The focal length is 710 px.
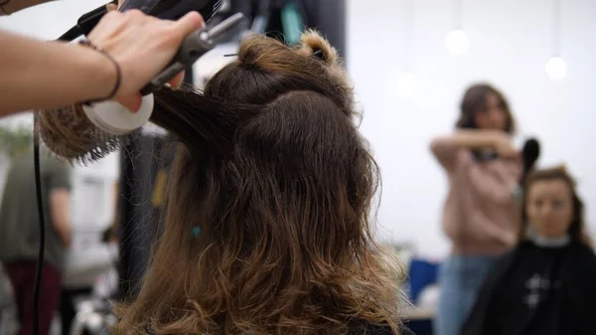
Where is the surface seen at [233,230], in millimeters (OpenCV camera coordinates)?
(-75, 73, 835)

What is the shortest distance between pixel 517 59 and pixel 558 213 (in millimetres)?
1813

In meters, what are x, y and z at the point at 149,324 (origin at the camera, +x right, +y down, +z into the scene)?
(-0.17, 0.18, 0.84)

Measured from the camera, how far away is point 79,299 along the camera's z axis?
3.80 m

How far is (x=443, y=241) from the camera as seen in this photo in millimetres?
4266

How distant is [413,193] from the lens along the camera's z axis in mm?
4414

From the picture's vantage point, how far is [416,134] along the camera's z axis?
14.5 feet

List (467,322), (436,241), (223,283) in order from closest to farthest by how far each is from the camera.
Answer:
(223,283) → (467,322) → (436,241)

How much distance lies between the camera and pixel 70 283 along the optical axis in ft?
12.0

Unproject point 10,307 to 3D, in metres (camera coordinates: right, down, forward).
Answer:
(-1.27, 0.62, 3.14)

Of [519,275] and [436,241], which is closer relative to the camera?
[519,275]

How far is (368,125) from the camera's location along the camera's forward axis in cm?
441

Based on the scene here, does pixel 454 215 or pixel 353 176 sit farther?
pixel 454 215

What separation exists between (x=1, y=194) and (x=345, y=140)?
289 centimetres

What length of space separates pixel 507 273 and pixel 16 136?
2606 mm

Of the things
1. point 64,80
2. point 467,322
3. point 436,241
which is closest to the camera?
point 64,80

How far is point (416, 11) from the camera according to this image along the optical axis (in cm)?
446

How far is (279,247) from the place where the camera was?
2.70ft

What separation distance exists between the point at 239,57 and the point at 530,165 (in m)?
2.07

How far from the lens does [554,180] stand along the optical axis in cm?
263

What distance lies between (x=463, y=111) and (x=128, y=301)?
1.94 m

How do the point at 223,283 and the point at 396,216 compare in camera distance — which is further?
the point at 396,216

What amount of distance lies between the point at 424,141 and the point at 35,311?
12.3 ft
